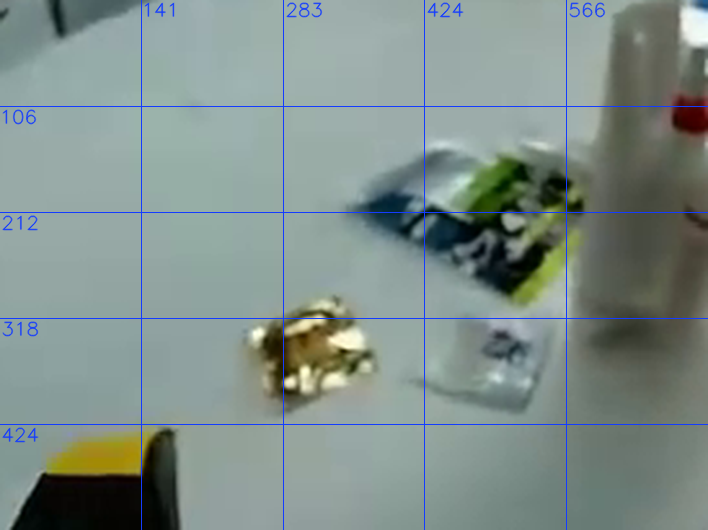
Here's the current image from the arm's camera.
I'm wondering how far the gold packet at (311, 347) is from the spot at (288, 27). About 544 mm
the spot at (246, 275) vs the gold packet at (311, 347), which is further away The spot at (246, 275)
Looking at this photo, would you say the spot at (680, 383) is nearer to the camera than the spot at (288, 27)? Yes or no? Yes
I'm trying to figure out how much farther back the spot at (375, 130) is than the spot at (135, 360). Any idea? About 143 mm
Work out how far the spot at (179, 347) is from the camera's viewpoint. About 328 mm
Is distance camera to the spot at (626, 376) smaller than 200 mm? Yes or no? No
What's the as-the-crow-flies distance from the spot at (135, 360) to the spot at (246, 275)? About 95 mm
